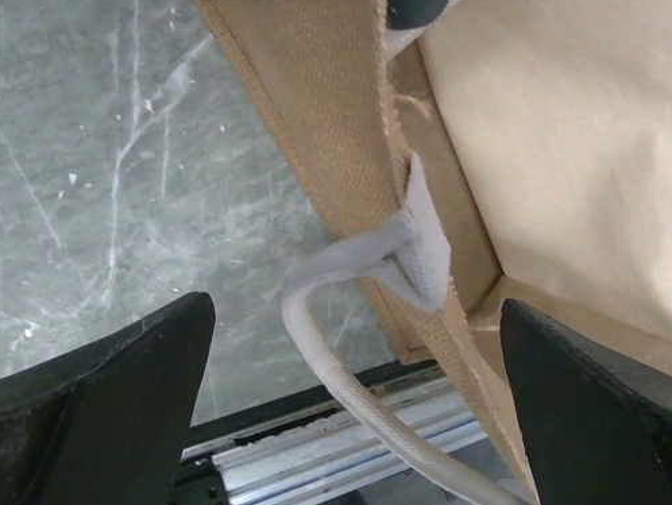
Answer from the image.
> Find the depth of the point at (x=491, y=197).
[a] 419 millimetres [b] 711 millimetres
[a]
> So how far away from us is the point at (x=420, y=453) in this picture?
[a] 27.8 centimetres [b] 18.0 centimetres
[a]
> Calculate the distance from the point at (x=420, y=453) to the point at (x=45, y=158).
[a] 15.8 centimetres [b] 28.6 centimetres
[b]
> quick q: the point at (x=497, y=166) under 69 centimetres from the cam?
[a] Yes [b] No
[a]
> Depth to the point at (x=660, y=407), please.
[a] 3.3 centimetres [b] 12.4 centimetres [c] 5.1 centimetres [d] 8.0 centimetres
[d]
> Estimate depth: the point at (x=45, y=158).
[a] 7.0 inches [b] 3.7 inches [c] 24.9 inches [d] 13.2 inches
[d]
